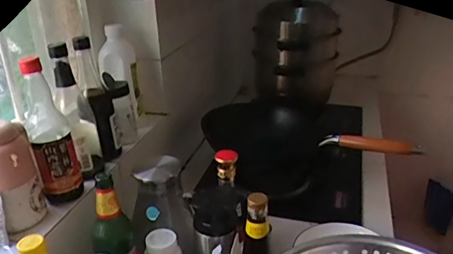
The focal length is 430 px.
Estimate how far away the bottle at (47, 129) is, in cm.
71.2
